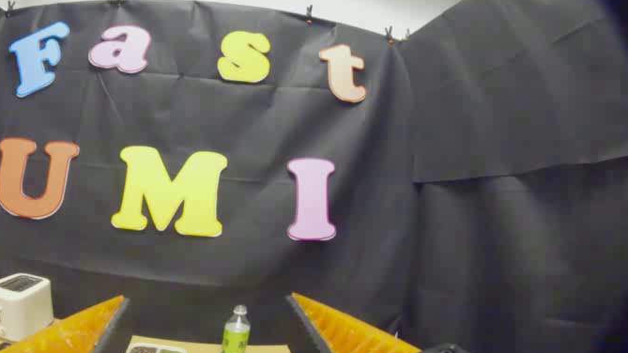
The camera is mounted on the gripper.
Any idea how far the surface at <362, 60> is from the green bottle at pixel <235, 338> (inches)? 50.6
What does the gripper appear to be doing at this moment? It seems to be facing the tabletop items with its jaws open and empty, perhaps about to pick something up.
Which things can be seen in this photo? In view are colourful cut-out letters, a dark hanging sheet with clips, a bottle with a green label, a white appliance-like object, part of a dark-and-white object, and two orange gripper fingers.
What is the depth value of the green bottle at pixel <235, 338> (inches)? 23.4
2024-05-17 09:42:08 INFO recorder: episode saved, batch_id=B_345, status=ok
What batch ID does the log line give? B_345
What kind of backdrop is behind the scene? A black fabric-like sheet hangs behind the scene, held up by clips along its top edge.
